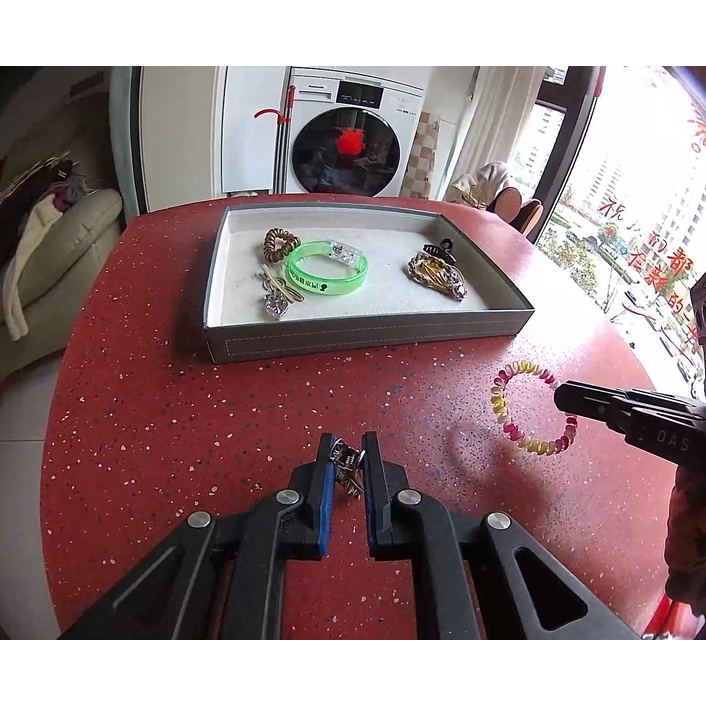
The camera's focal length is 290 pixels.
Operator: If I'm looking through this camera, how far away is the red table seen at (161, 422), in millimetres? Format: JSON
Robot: {"value_mm": 152}
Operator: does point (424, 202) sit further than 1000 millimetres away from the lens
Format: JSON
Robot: {"value": false}
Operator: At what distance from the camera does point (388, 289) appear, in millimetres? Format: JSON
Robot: {"value_mm": 268}
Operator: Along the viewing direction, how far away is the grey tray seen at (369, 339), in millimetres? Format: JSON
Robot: {"value_mm": 210}
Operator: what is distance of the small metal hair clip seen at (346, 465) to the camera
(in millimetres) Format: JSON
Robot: {"value_mm": 115}
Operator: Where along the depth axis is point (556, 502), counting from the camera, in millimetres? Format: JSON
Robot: {"value_mm": 153}
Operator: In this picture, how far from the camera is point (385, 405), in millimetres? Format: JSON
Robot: {"value_mm": 188}
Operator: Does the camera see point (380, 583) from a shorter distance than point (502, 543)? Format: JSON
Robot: {"value": false}
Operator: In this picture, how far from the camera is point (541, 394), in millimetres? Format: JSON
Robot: {"value_mm": 222}
